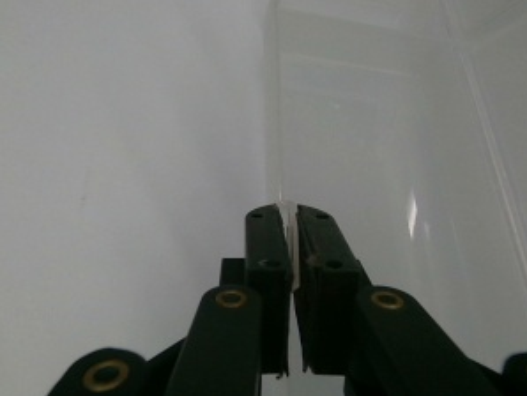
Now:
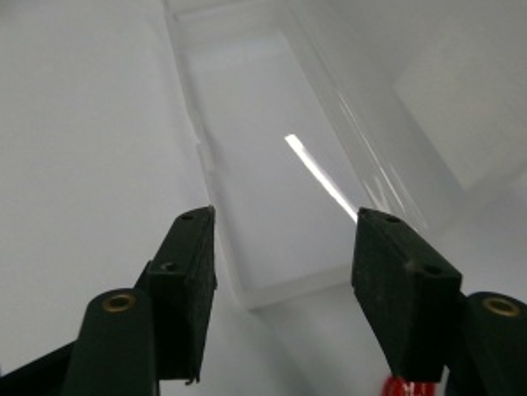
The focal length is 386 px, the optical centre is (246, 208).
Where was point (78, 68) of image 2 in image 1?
out of view
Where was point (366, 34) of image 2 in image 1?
[273, 187]
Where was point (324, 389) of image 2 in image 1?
out of view
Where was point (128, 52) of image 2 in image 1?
out of view
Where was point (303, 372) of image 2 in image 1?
out of view
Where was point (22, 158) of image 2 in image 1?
out of view
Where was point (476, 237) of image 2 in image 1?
out of view
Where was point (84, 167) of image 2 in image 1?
out of view
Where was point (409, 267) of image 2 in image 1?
on the gripper
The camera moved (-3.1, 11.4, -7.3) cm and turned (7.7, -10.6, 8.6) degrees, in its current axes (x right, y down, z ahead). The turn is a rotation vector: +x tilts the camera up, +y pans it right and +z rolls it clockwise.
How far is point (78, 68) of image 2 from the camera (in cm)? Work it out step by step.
In image 1: out of view, so can't triangulate
Depth by eye ≈ 24.1 cm
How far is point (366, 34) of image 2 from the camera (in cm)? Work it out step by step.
In image 1: (273, 187)
Lens distortion: small
Corrected for the turn = (273, 187) rotated by (-7.7, 10.6, -8.6) degrees = (347, 230)
Shift in y = 230 − 34 = 196 px
Pixels from centre = 230 − 208 = 22 px
Depth = (focal length × move down − pixels from centre × move ahead) ÷ shift = (386 × 11.4 − 22 × (-7.3)) ÷ 196 = (4400.4 − (-160.6)) ÷ 196 = 4561 ÷ 196 = 23.3 cm
